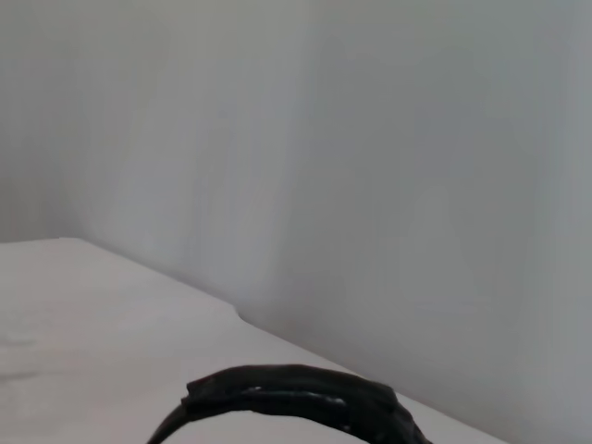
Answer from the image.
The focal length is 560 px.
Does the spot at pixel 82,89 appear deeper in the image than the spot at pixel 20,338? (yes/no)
yes

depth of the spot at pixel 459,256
Close to 47.7 centimetres.

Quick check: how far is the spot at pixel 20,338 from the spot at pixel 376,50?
~42.4 centimetres

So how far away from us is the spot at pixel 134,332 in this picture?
Maybe 56.8 centimetres.

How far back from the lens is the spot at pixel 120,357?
I'd estimate 50.9 centimetres.

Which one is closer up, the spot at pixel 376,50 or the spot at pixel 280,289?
The spot at pixel 376,50 is closer.

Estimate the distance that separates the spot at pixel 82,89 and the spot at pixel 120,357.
Just about 52.1 centimetres.

